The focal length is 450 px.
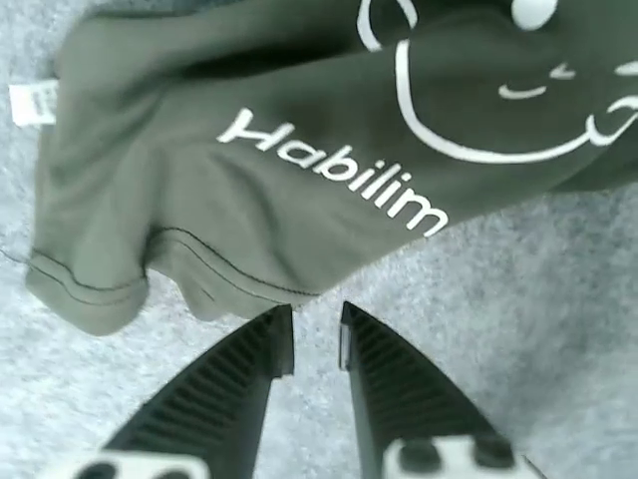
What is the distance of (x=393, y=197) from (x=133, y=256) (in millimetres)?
105

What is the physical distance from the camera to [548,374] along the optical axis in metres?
0.229

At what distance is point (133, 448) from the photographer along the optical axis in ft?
0.260

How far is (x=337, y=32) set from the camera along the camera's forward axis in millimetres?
142

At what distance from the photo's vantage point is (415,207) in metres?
0.165

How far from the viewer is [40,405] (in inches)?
8.67

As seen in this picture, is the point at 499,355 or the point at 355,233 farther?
the point at 499,355

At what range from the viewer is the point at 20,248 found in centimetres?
18.3

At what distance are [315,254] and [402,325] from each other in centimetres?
6.0

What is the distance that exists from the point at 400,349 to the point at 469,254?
0.098 m

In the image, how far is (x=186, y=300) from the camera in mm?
198

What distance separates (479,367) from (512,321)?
30mm

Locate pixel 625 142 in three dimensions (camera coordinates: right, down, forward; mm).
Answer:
(111, -35, 163)

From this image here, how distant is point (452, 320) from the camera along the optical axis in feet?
0.691

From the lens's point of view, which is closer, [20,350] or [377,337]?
[377,337]

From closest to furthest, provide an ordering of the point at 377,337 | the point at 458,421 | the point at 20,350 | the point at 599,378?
the point at 458,421, the point at 377,337, the point at 20,350, the point at 599,378

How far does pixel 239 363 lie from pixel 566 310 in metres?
0.171

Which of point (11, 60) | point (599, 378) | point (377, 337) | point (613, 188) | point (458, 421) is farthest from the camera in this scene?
point (599, 378)

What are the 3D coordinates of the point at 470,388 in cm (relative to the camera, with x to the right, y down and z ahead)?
(7.8, 7.6, 23.0)

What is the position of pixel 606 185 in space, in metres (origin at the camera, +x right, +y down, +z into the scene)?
(0.114, -0.022, 0.178)

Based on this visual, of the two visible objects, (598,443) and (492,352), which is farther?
(598,443)

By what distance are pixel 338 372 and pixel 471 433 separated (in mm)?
142

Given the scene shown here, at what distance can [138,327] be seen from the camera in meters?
0.203
